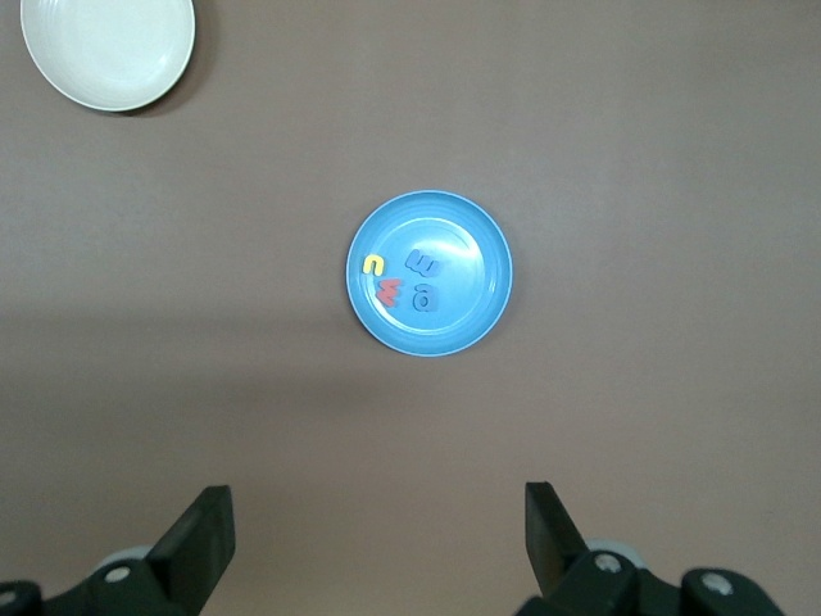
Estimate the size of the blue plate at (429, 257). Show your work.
Actual span ≈ 19.8 cm
Edge pixels: (429, 190), (429, 356)
Span in pixels = 356 − 190 = 166 px
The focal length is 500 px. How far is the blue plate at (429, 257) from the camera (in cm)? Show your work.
Distance from the camera = focal length × actual span / span in pixels = 500 × 19.8 / 166 = 59.6 cm
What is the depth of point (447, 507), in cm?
64.4
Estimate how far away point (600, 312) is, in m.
0.62
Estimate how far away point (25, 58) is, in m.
0.59
